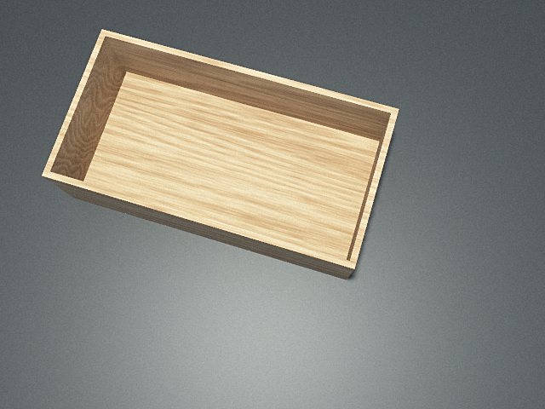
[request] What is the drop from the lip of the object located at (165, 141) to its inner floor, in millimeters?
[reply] 43
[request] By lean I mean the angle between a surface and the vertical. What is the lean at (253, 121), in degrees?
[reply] 90
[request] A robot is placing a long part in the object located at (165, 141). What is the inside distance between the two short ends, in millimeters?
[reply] 158
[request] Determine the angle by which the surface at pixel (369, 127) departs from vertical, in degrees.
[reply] 0
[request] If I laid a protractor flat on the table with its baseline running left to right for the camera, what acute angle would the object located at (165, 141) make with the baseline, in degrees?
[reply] 17
